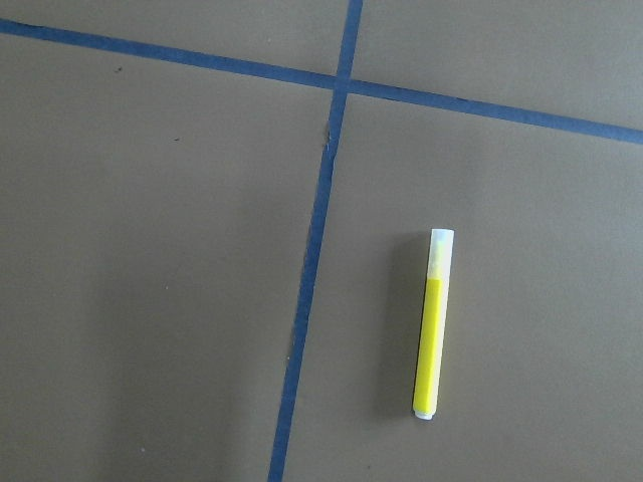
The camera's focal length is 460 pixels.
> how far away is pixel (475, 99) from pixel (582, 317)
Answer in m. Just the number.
0.179
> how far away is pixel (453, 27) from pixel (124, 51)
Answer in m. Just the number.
0.242
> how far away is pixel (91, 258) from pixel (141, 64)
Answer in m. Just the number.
0.144
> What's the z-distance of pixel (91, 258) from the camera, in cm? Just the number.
32.9
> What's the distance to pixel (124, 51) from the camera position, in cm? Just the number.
33.5
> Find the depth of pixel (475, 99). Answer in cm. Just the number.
34.3
